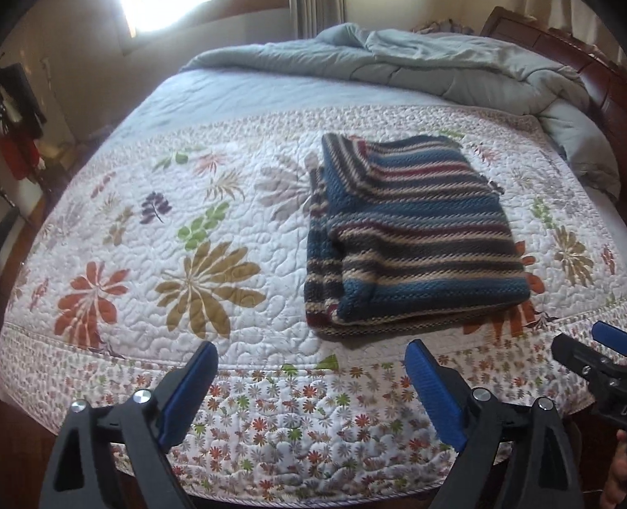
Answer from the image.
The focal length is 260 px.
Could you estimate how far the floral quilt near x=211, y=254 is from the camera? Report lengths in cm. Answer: 33.6cm.
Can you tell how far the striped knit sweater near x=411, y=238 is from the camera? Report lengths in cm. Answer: 24.9cm.
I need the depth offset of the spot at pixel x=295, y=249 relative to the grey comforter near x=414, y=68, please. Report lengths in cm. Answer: -32.7cm.
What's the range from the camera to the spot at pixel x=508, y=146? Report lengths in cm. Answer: 49.4cm.
